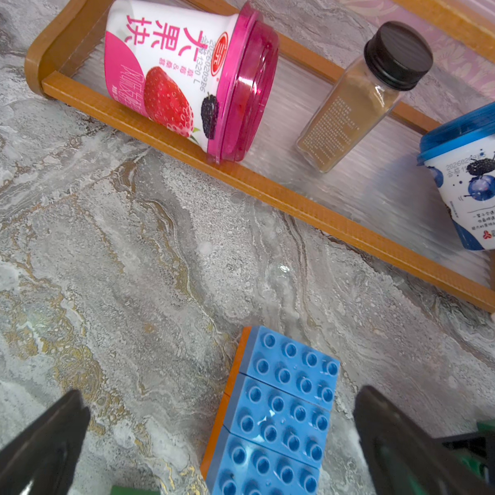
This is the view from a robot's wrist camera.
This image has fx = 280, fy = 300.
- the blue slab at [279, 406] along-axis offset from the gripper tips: 5 centimeters
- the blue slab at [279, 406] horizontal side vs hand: right
